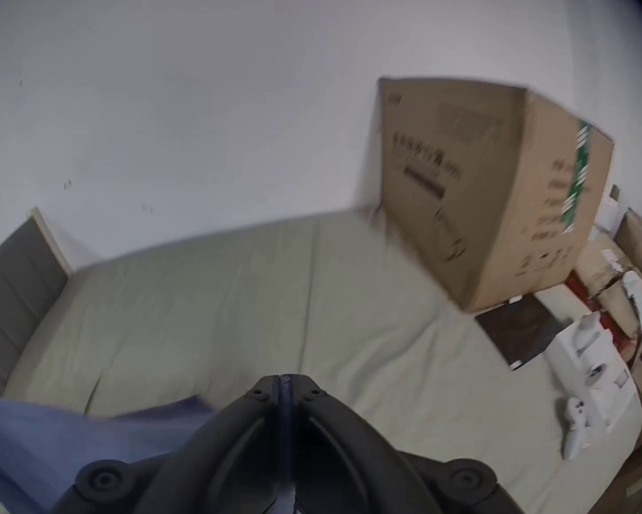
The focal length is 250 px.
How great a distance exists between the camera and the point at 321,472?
6.3 centimetres

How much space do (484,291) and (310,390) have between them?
0.59m

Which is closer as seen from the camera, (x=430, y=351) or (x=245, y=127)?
(x=430, y=351)

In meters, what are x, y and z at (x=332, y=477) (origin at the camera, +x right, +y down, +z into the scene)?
(0.007, 0.068, 0.058)

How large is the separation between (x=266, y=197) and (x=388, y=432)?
83.3 cm

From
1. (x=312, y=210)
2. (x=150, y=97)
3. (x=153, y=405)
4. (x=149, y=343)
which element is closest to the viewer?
(x=153, y=405)

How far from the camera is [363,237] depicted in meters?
0.83

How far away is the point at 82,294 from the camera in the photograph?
661 millimetres

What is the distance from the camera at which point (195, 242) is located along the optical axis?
34.55 inches

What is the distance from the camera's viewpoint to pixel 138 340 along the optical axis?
501 millimetres

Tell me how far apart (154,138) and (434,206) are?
922mm

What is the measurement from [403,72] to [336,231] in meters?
0.64

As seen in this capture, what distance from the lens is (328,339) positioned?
1.676 feet

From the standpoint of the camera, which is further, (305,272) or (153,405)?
(305,272)

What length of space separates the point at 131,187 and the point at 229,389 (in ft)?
2.72

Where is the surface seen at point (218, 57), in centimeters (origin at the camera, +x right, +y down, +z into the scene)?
(-29.4, -64.5, 59.1)

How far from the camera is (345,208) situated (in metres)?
1.01

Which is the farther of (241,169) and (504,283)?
(241,169)

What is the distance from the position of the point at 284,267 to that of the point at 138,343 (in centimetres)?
45.8

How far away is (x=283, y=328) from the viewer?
539 mm

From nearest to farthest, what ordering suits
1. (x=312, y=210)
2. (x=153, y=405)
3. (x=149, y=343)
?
(x=153, y=405)
(x=149, y=343)
(x=312, y=210)

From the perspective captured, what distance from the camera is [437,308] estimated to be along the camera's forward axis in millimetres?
563

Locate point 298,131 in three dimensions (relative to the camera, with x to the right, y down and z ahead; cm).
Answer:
(-6.7, -43.6, 80.2)
